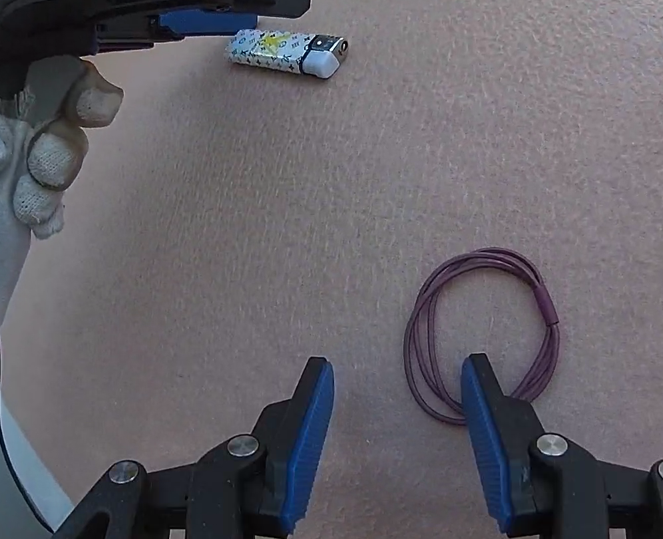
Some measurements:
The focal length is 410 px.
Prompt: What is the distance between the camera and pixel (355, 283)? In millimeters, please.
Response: Somewhere near 145 mm.

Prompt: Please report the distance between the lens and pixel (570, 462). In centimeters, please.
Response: It's about 6 cm away.

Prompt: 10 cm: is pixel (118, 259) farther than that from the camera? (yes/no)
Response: yes

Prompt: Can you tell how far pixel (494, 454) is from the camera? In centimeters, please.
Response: 7 cm.

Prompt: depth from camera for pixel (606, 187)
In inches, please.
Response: It's about 4 in away.

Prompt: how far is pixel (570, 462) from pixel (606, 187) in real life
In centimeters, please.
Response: I get 9 cm.

